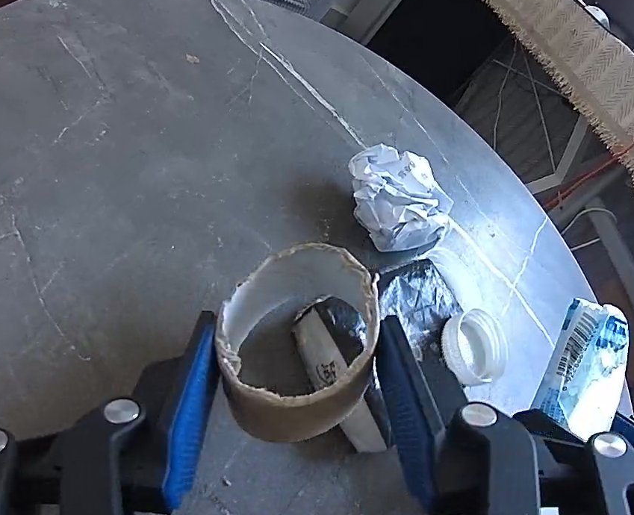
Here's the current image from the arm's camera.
- Which is nearer in depth, the round grey table at column 4, row 178 or the crumpled white paper ball at column 396, row 197? Format: JSON
- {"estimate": "round grey table"}
- Tell me the distance from the viewpoint to the white plastic lid at column 478, row 342. Report lengths in inches. Format: JSON
- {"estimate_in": 6.9}
- From the camera's point of view, how much farther is the black tissue pack at column 414, row 298 than point column 258, row 399, in inches? Format: JSON
- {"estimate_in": 2.8}
